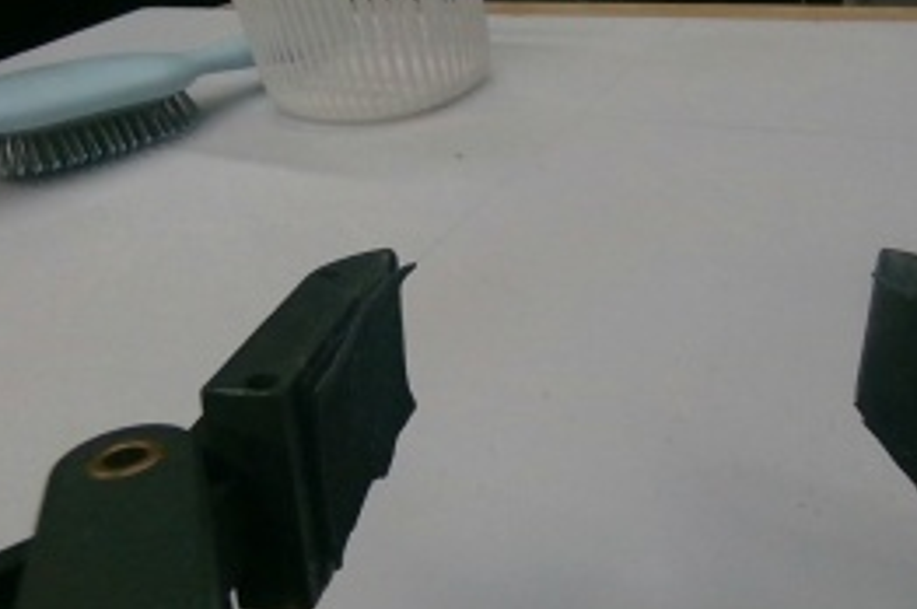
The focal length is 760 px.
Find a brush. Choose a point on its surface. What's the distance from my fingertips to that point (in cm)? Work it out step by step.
Where the fingertips would meet: pixel (633, 327), depth ≈ 11.2 cm
Brush: pixel (50, 117), depth ≈ 34.5 cm
Forward = object depth - fingertip depth = 34.5 - 11.2 = 23.3 cm
Right of the fingertips ≈ -24.7 cm
Down from the fingertips ≈ -8.2 cm
Total distance = √(forward² + right² + down²) = √(23.3² + (-24.7)² + (-8.2)²) = 34.9 cm
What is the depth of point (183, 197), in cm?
33.6
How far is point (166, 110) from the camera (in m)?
0.40
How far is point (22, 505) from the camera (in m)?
0.19
